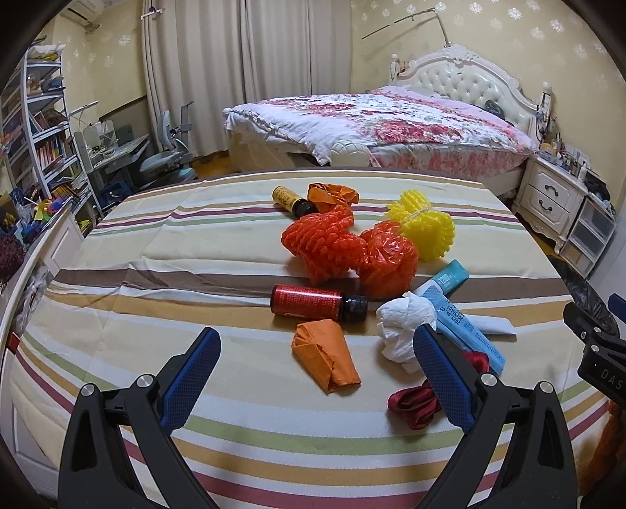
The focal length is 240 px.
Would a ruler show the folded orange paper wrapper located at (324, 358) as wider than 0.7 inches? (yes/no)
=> yes
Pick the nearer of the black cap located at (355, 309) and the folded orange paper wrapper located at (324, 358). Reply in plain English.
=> It's the folded orange paper wrapper.
